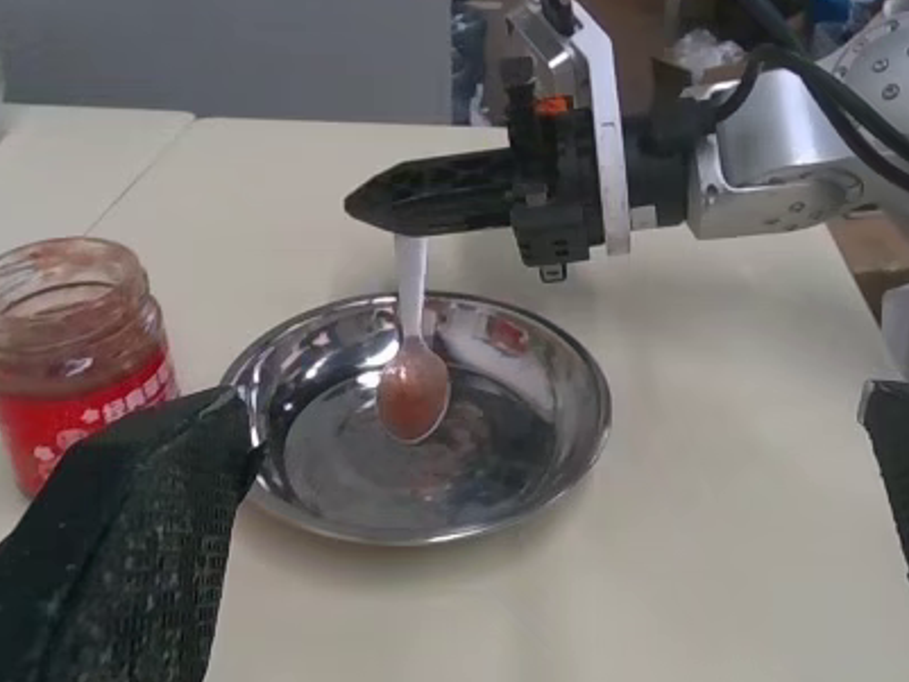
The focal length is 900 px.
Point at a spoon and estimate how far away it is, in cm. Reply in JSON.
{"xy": [415, 390], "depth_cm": 33.2}
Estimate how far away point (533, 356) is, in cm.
34.6
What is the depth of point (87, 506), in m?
0.069
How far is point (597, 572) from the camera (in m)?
0.287
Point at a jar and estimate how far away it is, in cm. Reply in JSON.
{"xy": [62, 316], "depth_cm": 26.6}
